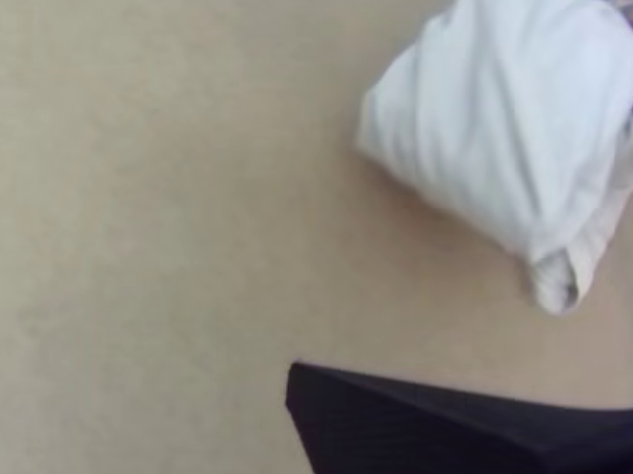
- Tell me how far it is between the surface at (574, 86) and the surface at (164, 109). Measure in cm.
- 23.2 cm.
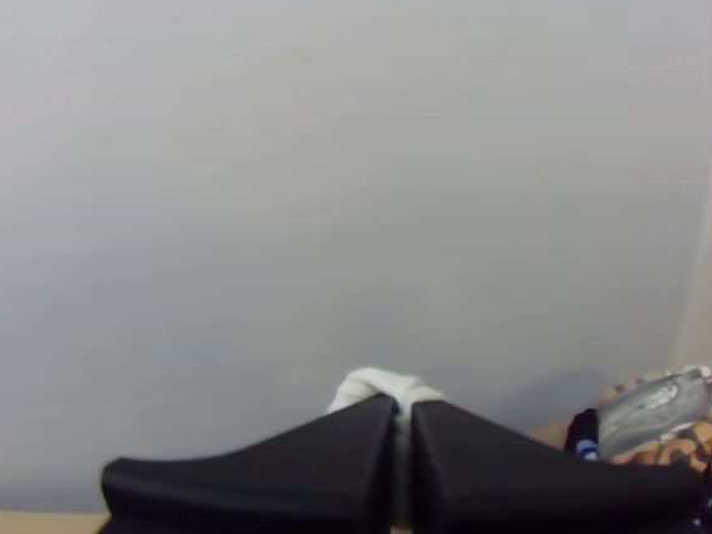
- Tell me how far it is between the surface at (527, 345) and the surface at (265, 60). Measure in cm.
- 43.0 cm.
